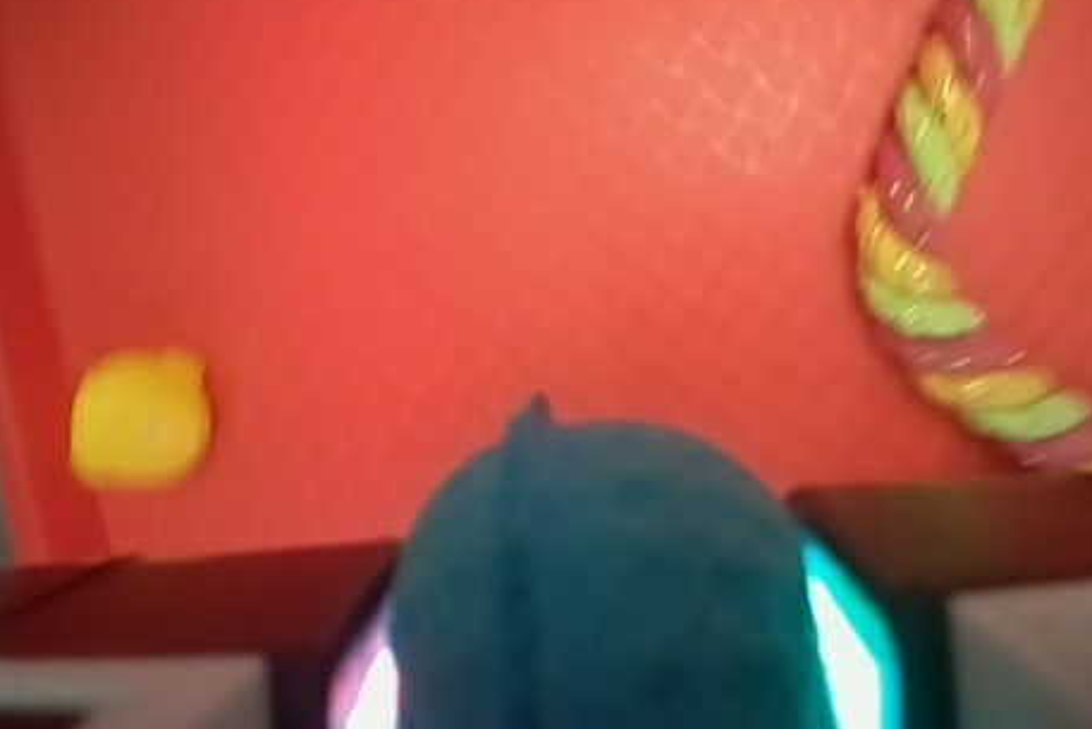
**Tell me how far it is between the yellow rubber duck at (137, 407) and the red tray at (424, 60).**
They're about 10.5 cm apart.

**Let's figure out how wide the yellow rubber duck is.**
3.3 cm or so.

**How far away does the red tray sit from the point where this was shot?**
The camera is 17.7 cm from the red tray.

